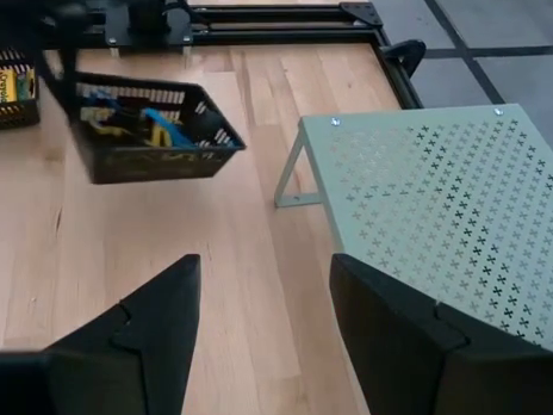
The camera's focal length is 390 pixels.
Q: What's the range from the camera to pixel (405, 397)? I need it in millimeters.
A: Roughly 73 millimeters from the viewpoint.
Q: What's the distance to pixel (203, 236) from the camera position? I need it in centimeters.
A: Looks like 44 centimeters.
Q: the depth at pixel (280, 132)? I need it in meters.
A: It's about 0.53 meters away.
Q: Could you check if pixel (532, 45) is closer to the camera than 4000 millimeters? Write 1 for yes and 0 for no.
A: 1
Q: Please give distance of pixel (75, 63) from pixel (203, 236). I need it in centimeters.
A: Somewhere around 22 centimeters.
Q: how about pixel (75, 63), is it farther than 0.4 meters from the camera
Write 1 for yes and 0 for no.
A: 0
